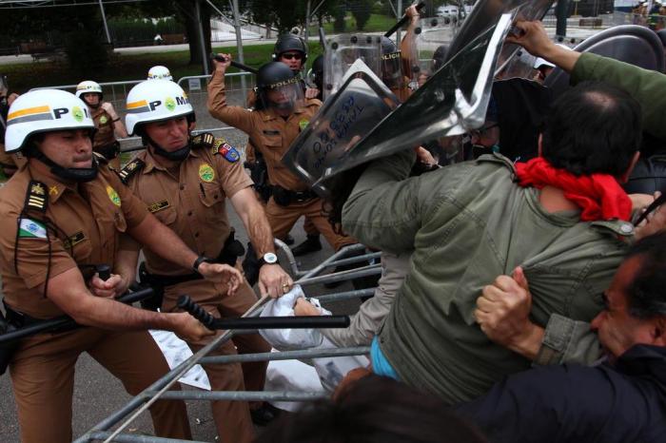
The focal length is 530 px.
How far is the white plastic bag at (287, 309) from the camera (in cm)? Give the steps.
Edge pixels: (260, 314), (330, 314)
True size: about 28.2 cm
Apparent size = 330 - 260 = 70 px
Depth = focal length * true size / apparent size = 530 * 28.2 / 70 = 213.5 cm
